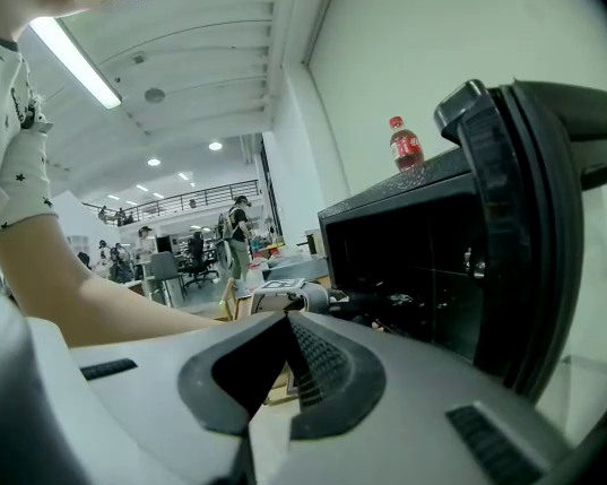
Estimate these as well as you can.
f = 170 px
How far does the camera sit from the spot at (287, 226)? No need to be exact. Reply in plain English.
Approximately 287 cm.
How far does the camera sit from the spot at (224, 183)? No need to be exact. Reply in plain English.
Approximately 390 cm.
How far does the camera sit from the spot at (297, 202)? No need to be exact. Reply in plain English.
Approximately 191 cm.
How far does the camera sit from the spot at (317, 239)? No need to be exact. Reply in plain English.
Approximately 145 cm.
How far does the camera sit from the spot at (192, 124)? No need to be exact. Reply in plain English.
Approximately 186 cm.
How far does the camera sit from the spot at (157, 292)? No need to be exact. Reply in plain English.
Approximately 263 cm.
